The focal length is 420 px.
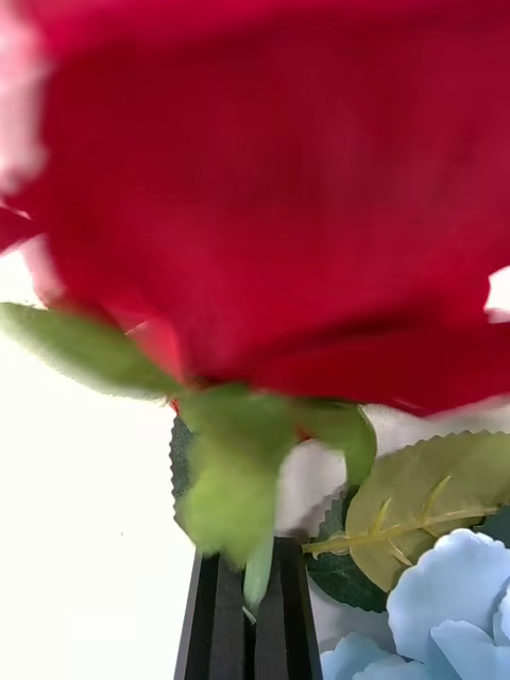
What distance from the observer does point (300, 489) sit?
0.11 meters

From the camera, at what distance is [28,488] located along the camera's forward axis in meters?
0.11

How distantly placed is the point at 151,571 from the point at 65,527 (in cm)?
2.6

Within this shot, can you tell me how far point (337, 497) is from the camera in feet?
0.35

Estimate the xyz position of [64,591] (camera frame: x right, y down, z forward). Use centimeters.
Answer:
(-5.0, 6.7, 11.0)

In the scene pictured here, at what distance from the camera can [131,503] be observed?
0.11m

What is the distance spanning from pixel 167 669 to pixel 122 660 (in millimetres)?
12

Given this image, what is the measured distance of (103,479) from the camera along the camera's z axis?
0.11m

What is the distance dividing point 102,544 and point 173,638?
3.1 cm

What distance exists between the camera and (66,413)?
0.11 m

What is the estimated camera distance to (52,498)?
4.30 inches

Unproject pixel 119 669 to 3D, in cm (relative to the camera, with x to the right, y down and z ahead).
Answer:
(-3.5, 8.8, 11.0)

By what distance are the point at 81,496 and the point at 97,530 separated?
0.033 ft

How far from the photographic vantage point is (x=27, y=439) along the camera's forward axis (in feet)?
0.36

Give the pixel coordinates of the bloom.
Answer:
[276,192]
